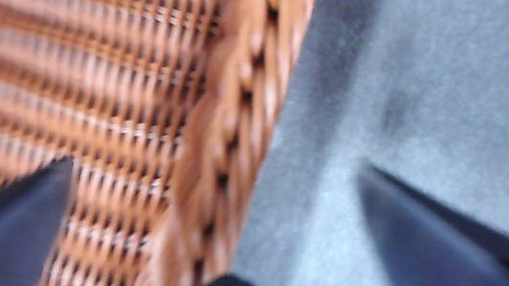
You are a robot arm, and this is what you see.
- the woven reddish-brown basket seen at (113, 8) offset left or right of the gripper: 0.04 m left.
- the woven reddish-brown basket vertical misalignment, end effector frame: 0.04 m up.
- lens-to-woven reddish-brown basket distance: 0.18 m.
